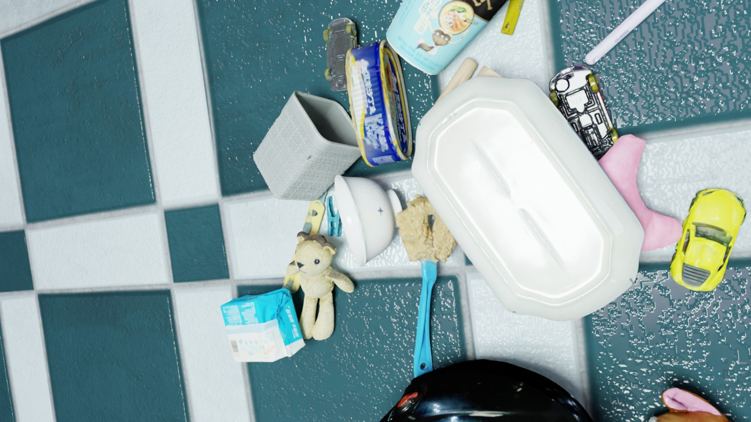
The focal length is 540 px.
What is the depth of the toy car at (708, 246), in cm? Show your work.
Opposite edges: (725, 189), (689, 289)
True size across the view ≈ 10.6 cm
Apparent size = √((725 - 689)² + (289 - 189)²) = 106 px
Depth = focal length × true size / apparent size = 540 × 10.6 / 106 = 54.0 cm
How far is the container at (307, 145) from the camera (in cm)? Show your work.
Opposite edges: (345, 109), (268, 187)
True size across the view ≈ 14.1 cm
Apparent size = √((345 - 268)² + (187 - 109)²) = 110 px
Depth = focal length × true size / apparent size = 540 × 14.1 / 110 = 69.2 cm
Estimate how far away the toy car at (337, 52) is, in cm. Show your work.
Opposite edges: (340, 17), (343, 91)
True size across the view ≈ 9.5 cm
Apparent size = √((343 - 340)² + (91 - 17)²) = 74 px
Depth = focal length × true size / apparent size = 540 × 9.5 / 74 = 69.3 cm
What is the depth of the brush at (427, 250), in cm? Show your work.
Opposite edges: (411, 200), (431, 370)
True size across the view ≈ 21.1 cm
Apparent size = √((431 - 411)² + (370 - 200)²) = 171 px
Depth = focal length × true size / apparent size = 540 × 21.1 / 171 = 66.6 cm
